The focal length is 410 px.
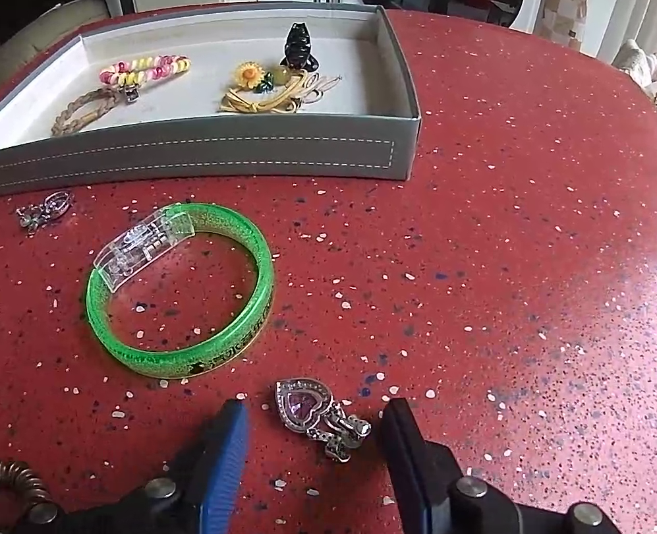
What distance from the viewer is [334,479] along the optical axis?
11.4cm

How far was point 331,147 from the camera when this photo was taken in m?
0.184

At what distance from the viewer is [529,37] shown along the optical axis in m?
0.391

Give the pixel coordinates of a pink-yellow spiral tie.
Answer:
[143,70]

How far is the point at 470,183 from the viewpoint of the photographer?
20.3 centimetres

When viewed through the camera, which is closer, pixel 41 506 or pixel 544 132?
pixel 41 506

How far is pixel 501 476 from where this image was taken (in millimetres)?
113

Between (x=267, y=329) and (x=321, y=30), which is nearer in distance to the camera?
(x=267, y=329)

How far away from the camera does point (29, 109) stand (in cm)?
25.2

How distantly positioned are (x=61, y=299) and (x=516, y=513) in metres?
0.183

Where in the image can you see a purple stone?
(317, 414)

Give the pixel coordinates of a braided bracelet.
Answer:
[84, 111]

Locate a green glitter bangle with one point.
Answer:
[182,289]

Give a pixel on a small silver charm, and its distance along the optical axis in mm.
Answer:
[44, 208], 180 mm

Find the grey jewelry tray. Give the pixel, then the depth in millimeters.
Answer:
(194,158), 189 millimeters

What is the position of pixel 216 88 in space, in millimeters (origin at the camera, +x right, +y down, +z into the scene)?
(-76, -126, 255)

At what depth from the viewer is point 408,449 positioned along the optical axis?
9.1 cm

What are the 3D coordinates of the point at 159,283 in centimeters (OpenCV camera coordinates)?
(-7.0, 0.6, 15.8)

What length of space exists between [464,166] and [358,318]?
0.117 m

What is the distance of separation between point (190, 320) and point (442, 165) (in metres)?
0.151

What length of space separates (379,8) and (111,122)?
236 millimetres

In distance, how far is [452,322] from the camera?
15.0 cm

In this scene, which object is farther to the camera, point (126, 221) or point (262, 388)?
point (126, 221)
